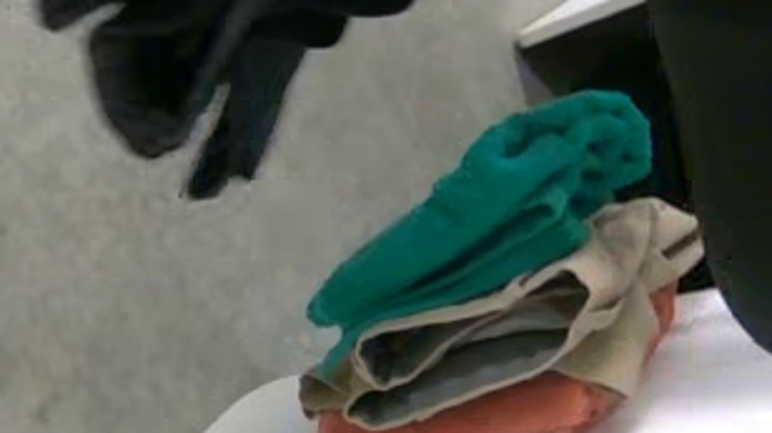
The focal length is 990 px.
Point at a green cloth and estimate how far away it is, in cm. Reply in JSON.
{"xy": [510, 213], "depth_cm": 54.8}
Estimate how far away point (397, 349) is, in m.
0.60
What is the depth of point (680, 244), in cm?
65.4
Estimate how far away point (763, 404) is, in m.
0.53
